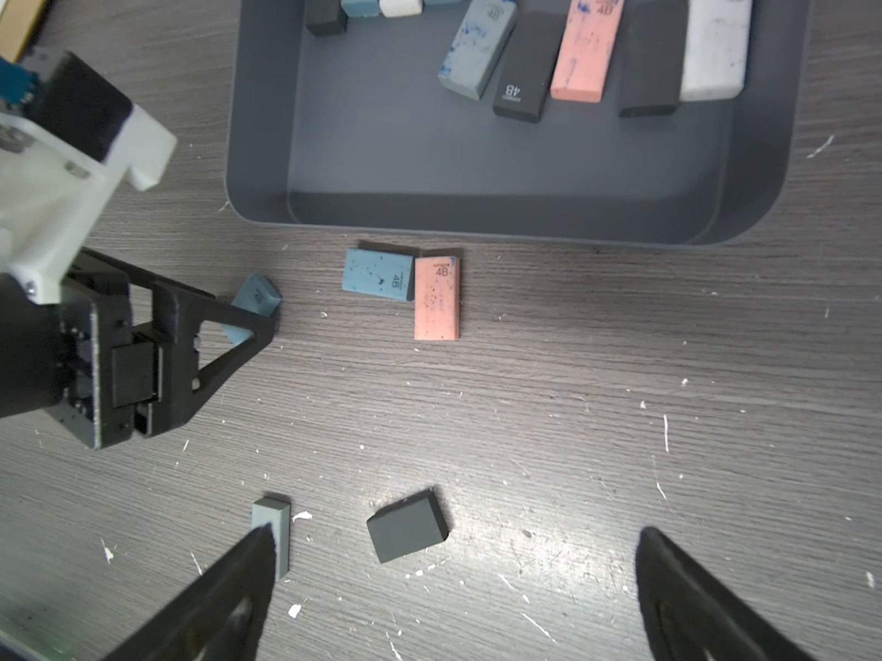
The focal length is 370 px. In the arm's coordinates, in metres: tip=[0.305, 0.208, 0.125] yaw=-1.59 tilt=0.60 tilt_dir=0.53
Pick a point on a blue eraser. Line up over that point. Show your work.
Blue eraser: at (377, 274)
Spot straight below the gripper: (535, 442)
Gap right in the image ≈ -0.089 m
Gap up in the image ≈ 0.087 m
Image right, in the arm's axes = (cos(yaw), sin(yaw)) = (cos(-1.59), sin(-1.59)) = (-0.019, -1.000)
Image up, in the arm's axes = (-sin(yaw), cos(yaw)) = (1.000, -0.019)
Move = gap right · image right + gap up · image up = -0.089 · (-0.019, -1.000) + 0.087 · (1.000, -0.019) = (0.089, 0.087) m
New position = tip + move = (0.305, 0.208) + (0.089, 0.087) = (0.394, 0.295) m
Distance to move = √(0.089² + 0.087²) = 0.124 m
Already lined up (within 0.02 m)? 0.124 ≥ 0.02, so no
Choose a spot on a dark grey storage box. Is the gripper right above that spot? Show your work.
Dark grey storage box: at (523, 171)
Spot straight below the gripper: (535, 442)
Gap right in the image ≈ -0.005 m
Gap up in the image ≈ 0.136 m
Image right, in the arm's axes = (cos(yaw), sin(yaw)) = (cos(-1.59), sin(-1.59)) = (-0.019, -1.000)
Image up, in the arm's axes = (-sin(yaw), cos(yaw)) = (1.000, -0.019)
Move = gap right · image right + gap up · image up = -0.005 · (-0.019, -1.000) + 0.136 · (1.000, -0.019) = (0.136, 0.002) m
New position = tip + move = (0.305, 0.208) + (0.136, 0.002) = (0.441, 0.210) m
Distance to move = √(0.136² + 0.002²) = 0.136 m
Lined up (within 0.02 m)? 0.136 ≥ 0.02, so no
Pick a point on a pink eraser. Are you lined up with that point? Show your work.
Pink eraser: at (436, 298)
Spot straight below the gripper: (535, 442)
Gap right in the image ≈ -0.052 m
Gap up in the image ≈ 0.073 m
Image right, in the arm's axes = (cos(yaw), sin(yaw)) = (cos(-1.59), sin(-1.59)) = (-0.019, -1.000)
Image up, in the arm's axes = (-sin(yaw), cos(yaw)) = (1.000, -0.019)
Move = gap right · image right + gap up · image up = -0.052 · (-0.019, -1.000) + 0.073 · (1.000, -0.019) = (0.074, 0.051) m
New position = tip + move = (0.305, 0.208) + (0.074, 0.051) = (0.379, 0.259) m
Distance to move = √(0.074² + 0.051²) = 0.090 m
Lined up (within 0.02 m)? 0.090 ≥ 0.02, so no
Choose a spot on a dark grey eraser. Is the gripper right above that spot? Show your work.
Dark grey eraser: at (407, 526)
Spot straight below the gripper: (535, 442)
Gap right in the image ≈ -0.071 m
Gap up in the image ≈ -0.048 m
Image right, in the arm's axes = (cos(yaw), sin(yaw)) = (cos(-1.59), sin(-1.59)) = (-0.019, -1.000)
Image up, in the arm's axes = (-sin(yaw), cos(yaw)) = (1.000, -0.019)
Move = gap right · image right + gap up · image up = -0.071 · (-0.019, -1.000) + (-0.048) · (1.000, -0.019) = (-0.047, 0.072) m
New position = tip + move = (0.305, 0.208) + (-0.047, 0.072) = (0.258, 0.280) m
Distance to move = √((-0.047)² + 0.072²) = 0.086 m
Lined up (within 0.02 m)? 0.086 ≥ 0.02, so no
